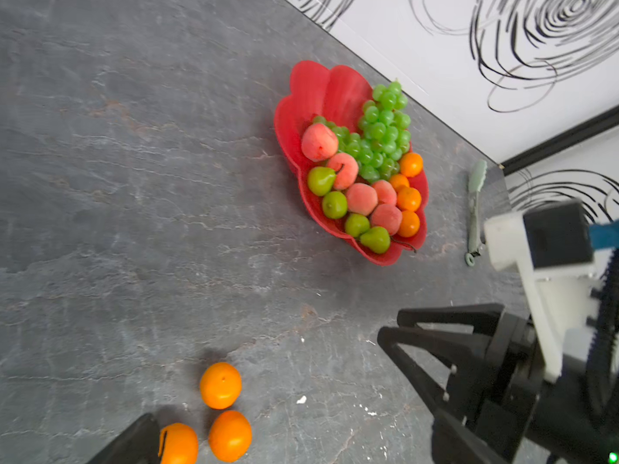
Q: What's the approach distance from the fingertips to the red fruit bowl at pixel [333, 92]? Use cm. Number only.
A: 38.1
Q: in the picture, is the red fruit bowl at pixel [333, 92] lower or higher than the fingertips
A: higher
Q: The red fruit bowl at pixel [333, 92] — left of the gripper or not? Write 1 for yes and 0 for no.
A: 0
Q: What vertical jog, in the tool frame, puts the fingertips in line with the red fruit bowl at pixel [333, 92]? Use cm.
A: 9.6 up
